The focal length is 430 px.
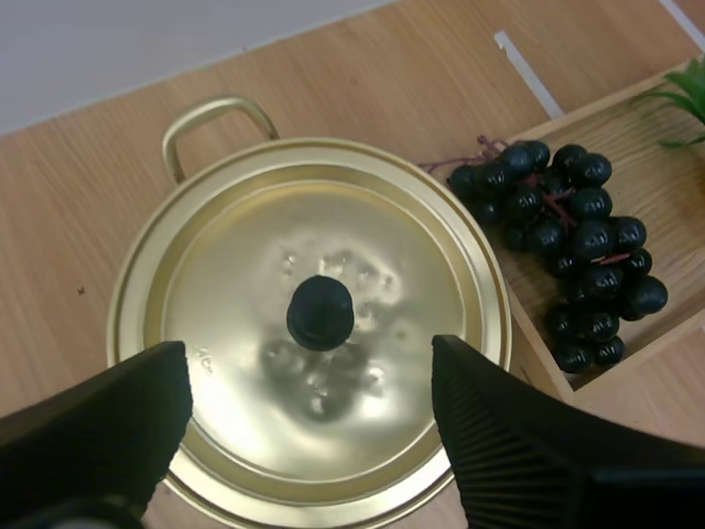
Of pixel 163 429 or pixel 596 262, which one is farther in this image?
pixel 596 262

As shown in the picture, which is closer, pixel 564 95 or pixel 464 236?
pixel 464 236

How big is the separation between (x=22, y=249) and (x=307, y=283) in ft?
0.657

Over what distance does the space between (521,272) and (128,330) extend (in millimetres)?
223

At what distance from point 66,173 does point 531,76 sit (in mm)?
335

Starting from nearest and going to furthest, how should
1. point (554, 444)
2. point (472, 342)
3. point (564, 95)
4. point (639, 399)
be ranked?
point (554, 444) < point (472, 342) < point (639, 399) < point (564, 95)

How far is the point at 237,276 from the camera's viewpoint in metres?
0.189

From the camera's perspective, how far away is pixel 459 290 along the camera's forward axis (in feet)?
0.663

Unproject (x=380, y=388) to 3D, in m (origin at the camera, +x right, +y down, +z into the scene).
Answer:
(0.009, 0.053, 0.180)

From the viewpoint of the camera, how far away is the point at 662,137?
1.044ft

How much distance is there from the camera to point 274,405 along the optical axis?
0.174 m

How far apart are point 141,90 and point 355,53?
0.152 metres

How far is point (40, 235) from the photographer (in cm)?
25.3

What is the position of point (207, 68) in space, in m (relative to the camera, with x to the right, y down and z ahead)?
(-0.107, -0.136, 0.298)

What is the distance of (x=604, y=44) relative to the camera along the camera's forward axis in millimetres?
349

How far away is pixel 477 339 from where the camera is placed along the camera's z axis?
7.67 inches

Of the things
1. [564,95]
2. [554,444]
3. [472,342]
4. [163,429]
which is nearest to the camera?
[554,444]

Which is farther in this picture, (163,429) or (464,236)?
(464,236)

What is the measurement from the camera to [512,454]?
0.069m

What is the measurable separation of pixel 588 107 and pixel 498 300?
19.0 cm

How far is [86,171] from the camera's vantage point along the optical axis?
267 mm

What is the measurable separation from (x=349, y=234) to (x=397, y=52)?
0.635ft

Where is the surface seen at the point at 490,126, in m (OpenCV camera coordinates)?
(0.096, -0.101, 0.313)
